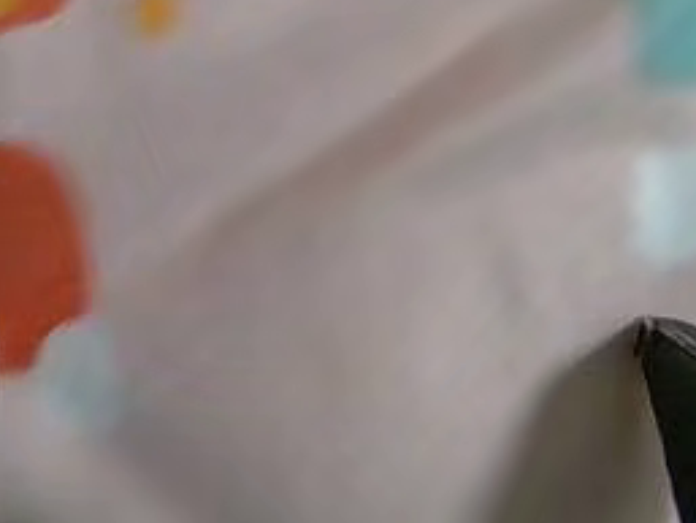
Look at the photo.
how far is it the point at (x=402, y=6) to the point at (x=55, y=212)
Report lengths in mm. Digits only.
36
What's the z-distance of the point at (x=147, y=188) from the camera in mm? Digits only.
99
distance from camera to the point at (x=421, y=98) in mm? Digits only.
101
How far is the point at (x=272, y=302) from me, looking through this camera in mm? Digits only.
107
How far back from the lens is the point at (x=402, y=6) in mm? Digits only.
97
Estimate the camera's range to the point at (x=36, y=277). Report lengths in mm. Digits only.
101
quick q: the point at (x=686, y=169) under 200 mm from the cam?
Yes
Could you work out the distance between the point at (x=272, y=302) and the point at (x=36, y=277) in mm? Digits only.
23
